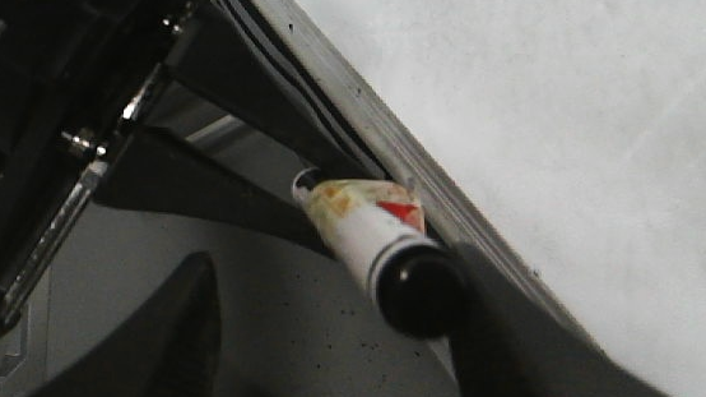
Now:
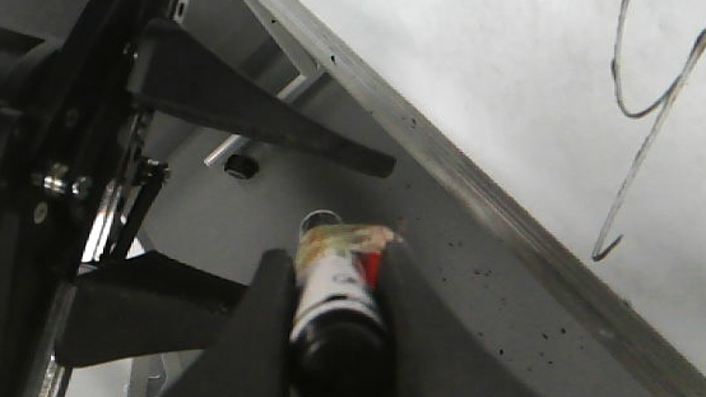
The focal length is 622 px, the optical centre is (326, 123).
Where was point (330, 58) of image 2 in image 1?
[288, 25]
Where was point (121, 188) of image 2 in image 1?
moved
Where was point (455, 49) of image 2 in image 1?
[414, 20]
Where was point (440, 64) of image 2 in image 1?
[396, 35]
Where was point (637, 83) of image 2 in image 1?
[576, 56]
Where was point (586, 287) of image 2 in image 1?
[497, 255]
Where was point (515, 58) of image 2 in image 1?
[469, 30]
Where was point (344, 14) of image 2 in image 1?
out of view
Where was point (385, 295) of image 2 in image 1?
on the gripper
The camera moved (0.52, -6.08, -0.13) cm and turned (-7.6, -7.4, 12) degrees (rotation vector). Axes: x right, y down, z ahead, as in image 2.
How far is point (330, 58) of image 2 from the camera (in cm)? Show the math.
In image 1: (288, 25)
Lens distortion: small
With the camera's turn undone = (288, 25) rotated by (7.6, 7.4, -12) degrees = (339, -59)
Disparity in y = -59 - 58 = -117 px
Pixels from centre = -59 - 123 = -182 px
Depth = (focal length * move down - pixels from centre * move ahead) / disparity = (622 * (-6.08) - (-182) * (-0.13)) / (-117) = (-3781.76 - 23.66) / (-117) = -3805.42 / (-117) = 32.5 cm
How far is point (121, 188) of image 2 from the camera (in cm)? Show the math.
In image 1: it moved, so can't triangulate
Depth by eye: about 19.0 cm
